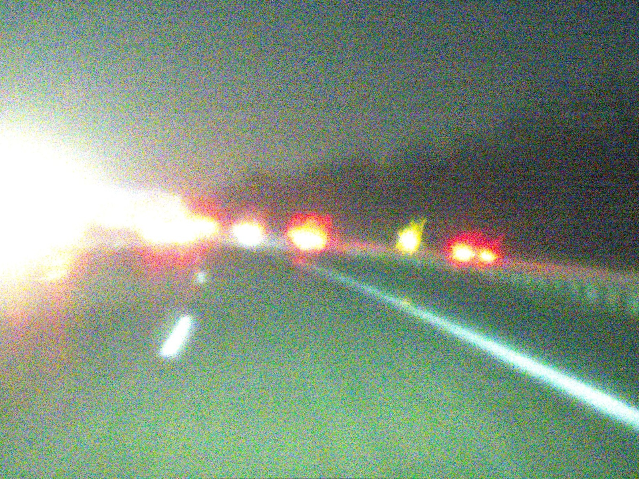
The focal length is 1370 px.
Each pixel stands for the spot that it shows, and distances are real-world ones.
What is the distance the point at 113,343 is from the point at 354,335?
324 cm

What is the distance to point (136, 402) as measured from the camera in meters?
11.4

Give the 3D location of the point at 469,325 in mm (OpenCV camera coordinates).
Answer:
(2136, 1221, 19485)

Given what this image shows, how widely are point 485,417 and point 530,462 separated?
2129 millimetres

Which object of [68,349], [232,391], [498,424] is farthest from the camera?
[68,349]

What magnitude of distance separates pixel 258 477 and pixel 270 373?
5358 millimetres

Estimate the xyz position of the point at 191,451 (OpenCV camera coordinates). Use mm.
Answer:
(-842, 1384, 8987)

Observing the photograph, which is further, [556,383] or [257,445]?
[556,383]

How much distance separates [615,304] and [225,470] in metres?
17.8

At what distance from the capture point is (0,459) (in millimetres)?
8762

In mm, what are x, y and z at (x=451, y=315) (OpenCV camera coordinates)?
(2097, 1211, 21855)

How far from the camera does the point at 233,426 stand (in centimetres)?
1022

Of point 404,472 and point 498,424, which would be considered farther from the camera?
point 498,424

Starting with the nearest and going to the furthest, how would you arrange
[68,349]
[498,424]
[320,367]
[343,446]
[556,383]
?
1. [343,446]
2. [498,424]
3. [556,383]
4. [320,367]
5. [68,349]

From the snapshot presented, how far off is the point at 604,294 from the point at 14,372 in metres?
14.3

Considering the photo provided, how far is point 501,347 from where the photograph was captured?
16875 millimetres

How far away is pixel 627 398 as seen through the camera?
11.6 meters

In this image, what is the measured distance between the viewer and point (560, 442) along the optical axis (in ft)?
30.8

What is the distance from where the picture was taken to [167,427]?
1003cm

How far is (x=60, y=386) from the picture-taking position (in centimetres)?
1227

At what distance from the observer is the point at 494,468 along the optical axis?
841 centimetres

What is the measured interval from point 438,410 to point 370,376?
235 cm

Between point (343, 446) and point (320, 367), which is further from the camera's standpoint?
point (320, 367)
